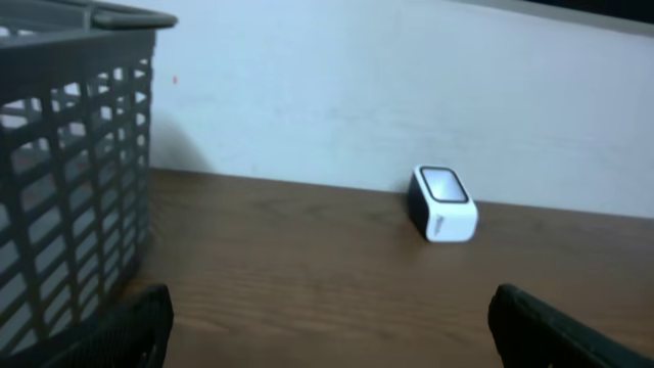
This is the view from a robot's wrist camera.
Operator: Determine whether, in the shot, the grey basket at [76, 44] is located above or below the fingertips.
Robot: above
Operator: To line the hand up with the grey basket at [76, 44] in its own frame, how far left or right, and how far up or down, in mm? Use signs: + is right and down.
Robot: (-147, -61)
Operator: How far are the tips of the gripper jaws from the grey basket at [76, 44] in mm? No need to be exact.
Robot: 210
